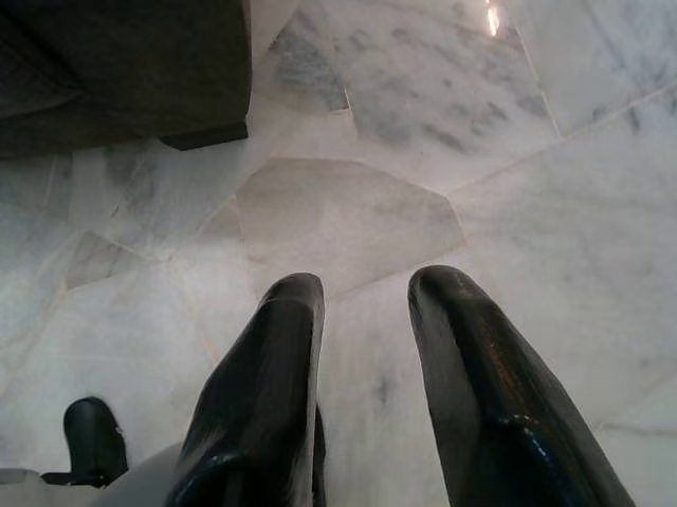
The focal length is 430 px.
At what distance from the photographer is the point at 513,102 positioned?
73.1 cm

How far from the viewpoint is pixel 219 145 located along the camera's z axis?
72.2 cm

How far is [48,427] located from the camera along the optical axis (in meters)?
0.636

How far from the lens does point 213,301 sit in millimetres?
665

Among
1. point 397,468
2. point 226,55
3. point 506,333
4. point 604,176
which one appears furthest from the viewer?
point 604,176

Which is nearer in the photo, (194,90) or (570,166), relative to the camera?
(194,90)

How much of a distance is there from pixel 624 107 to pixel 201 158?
2.383ft

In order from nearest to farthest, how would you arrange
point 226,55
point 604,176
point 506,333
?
point 506,333, point 226,55, point 604,176

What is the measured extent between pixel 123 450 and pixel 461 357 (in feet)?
2.299

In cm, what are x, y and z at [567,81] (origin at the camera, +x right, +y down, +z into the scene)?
(40.0, -29.0, 73.8)

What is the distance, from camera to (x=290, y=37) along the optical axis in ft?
2.521

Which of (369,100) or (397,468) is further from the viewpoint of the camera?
(369,100)

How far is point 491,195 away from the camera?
0.695m

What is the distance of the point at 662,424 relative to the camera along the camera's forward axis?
62.1cm

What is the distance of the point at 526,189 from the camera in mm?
697

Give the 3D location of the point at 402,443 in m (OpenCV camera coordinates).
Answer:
(0.094, 0.282, 0.617)

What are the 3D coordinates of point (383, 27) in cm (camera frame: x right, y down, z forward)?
(8.4, -39.9, 76.9)

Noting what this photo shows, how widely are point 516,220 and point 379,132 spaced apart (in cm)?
26.7

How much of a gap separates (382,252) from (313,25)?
43.8cm

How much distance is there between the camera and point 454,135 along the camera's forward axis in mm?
718

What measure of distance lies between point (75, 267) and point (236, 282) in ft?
0.867

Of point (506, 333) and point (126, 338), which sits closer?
point (506, 333)

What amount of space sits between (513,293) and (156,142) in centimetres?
63.8
